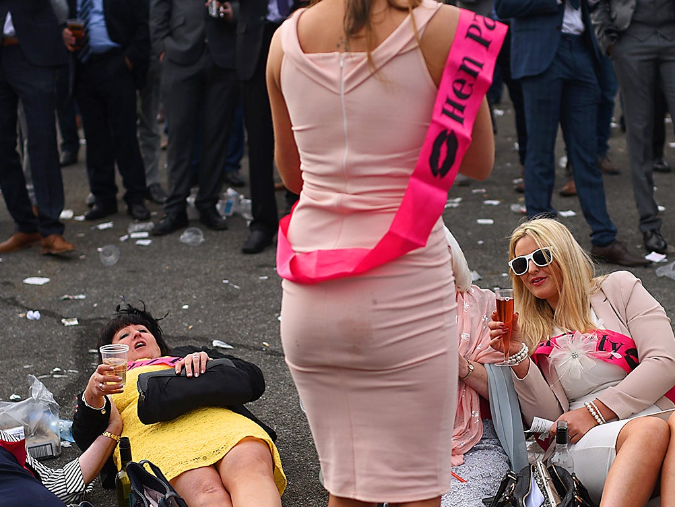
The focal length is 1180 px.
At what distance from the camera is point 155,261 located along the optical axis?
8225 millimetres

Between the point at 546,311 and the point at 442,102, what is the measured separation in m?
2.02

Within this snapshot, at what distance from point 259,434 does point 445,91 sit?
6.82ft

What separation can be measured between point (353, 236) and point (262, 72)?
5825 millimetres

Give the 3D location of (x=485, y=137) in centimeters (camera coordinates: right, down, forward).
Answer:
(33, -25, 264)

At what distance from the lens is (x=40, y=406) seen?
5174mm

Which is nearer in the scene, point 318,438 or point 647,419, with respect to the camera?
point 318,438

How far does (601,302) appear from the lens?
435 centimetres

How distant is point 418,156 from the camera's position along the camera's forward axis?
2578mm

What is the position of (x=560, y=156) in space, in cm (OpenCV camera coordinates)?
(208, -90, 1109)

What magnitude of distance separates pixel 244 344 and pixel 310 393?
3.79 meters

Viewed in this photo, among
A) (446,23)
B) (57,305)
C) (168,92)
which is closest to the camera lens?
(446,23)

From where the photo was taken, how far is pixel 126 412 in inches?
177

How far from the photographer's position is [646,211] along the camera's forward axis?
7.84 m

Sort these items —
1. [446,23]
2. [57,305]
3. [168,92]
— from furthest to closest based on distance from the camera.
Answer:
[168,92], [57,305], [446,23]

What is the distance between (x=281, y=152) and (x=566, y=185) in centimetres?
716

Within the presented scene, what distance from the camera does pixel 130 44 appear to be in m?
9.46

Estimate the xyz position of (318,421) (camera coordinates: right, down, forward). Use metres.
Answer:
(-0.04, 0.39, 2.72)

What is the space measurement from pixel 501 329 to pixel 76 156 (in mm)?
8440

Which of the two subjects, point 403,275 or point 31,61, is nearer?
point 403,275

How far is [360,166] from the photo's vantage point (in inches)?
102

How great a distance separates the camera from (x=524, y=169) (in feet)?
27.9

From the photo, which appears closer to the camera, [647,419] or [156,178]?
[647,419]
